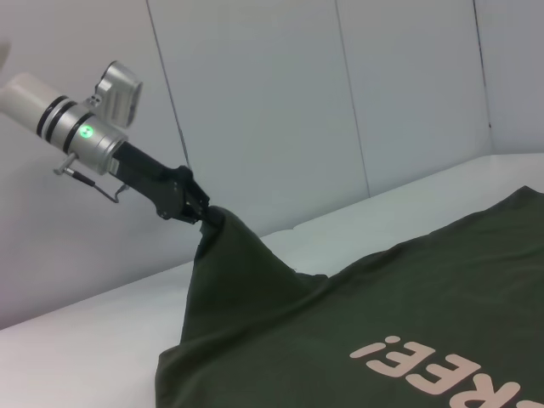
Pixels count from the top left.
- Roughly how far is the spot at (419, 291) from the spot at (277, 337) in the actual scene?
- 0.164 m
- I need to know which of the spot at (142, 68) and the spot at (277, 337) is farther from the camera.
- Looks like the spot at (142, 68).
- How far does the spot at (298, 95) lie from the point of view of this shot?
- About 1.047 m from the camera.
- Looking at this photo, what's the depth of the spot at (419, 291)?
- It's 0.559 m away.
- Need to know if the spot at (99, 187) is further from the camera than the spot at (193, 387).
- yes
- What depth would a depth sensor at the camera report for the spot at (37, 61)?
- The depth is 0.811 m.
- Please compute the straight-line distance between the spot at (298, 95) and the spot at (37, 61).
- Looks like 0.479 m.
- How far do you reckon the spot at (142, 68) is from the spot at (193, 387)?
- roughly 0.611 m
